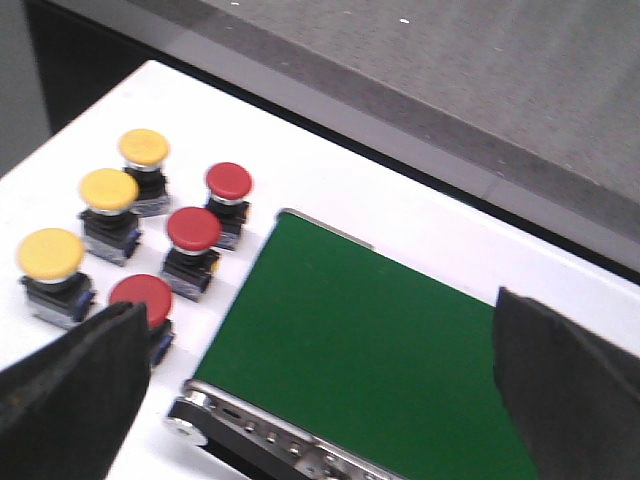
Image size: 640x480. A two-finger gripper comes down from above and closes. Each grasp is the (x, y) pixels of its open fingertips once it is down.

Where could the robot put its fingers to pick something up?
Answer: [[4, 289], [104, 266]]

